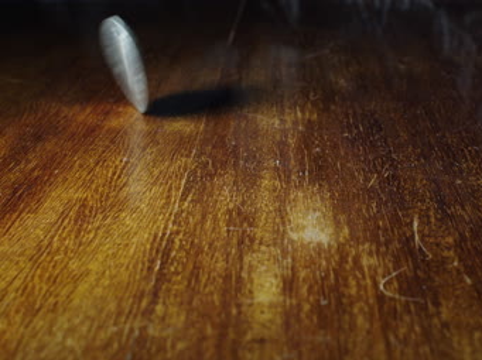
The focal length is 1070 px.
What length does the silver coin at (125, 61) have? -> 24 millimetres.
